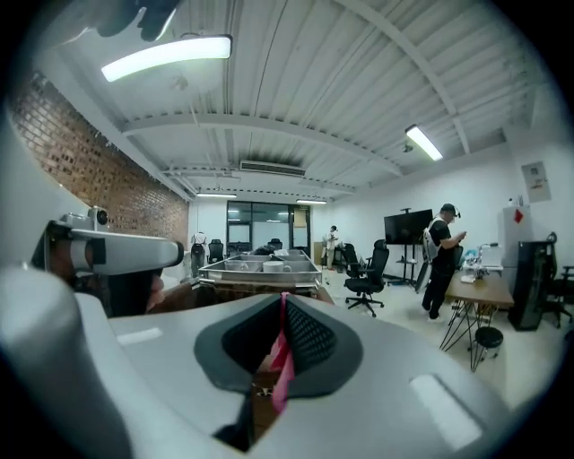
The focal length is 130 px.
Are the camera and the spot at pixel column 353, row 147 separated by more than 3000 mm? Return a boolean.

false

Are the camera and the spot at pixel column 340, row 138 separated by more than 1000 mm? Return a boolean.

true

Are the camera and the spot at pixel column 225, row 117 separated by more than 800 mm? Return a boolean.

true

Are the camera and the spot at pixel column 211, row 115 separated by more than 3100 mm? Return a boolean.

false

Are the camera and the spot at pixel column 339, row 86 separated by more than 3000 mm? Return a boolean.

false

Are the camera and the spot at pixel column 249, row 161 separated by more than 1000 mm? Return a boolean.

true

